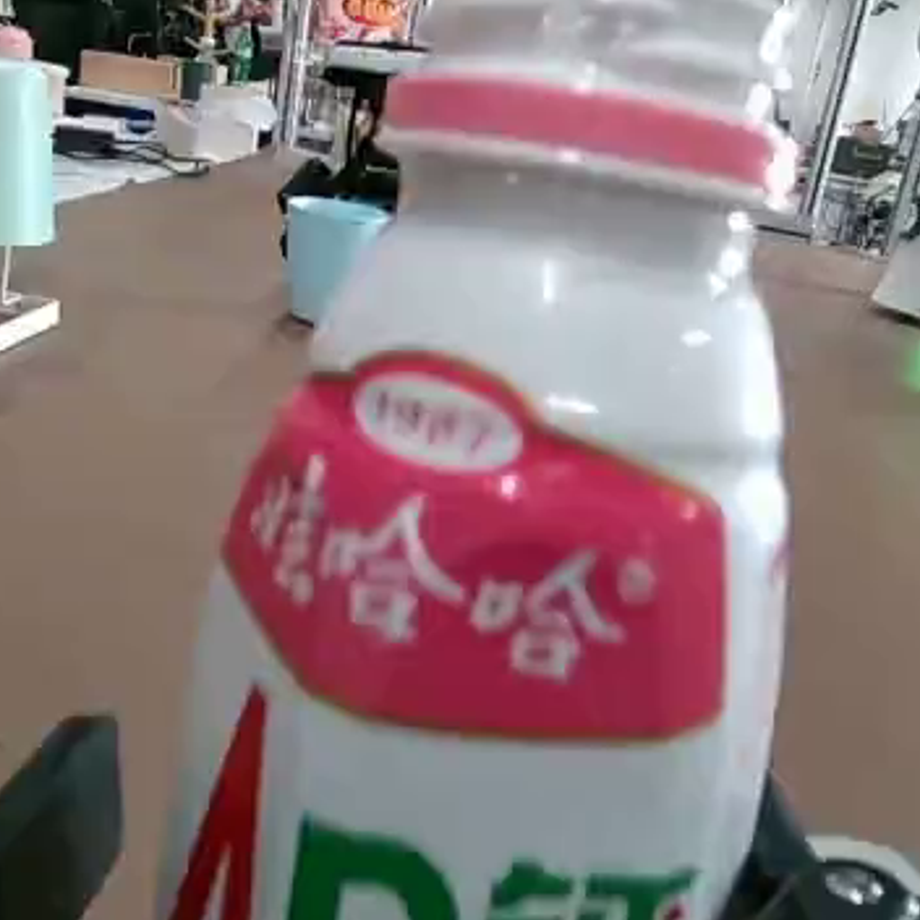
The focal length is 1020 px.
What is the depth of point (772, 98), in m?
0.089
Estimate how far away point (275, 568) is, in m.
0.084
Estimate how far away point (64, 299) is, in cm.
69.0
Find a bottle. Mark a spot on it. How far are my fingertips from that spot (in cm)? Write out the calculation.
Where the fingertips would meet: pixel (411, 735), depth ≈ 15.6 cm
Bottle: pixel (510, 631), depth ≈ 7.6 cm
Ahead = object depth − fingertip depth = 7.6 − 15.6 = -8.0 cm
Right of the fingertips ≈ 1.2 cm
Down from the fingertips ≈ -3.4 cm
Distance = √(ahead² + right² + down²) = √((-8.0)² + 1.2² + (-3.4)²) = 8.8 cm
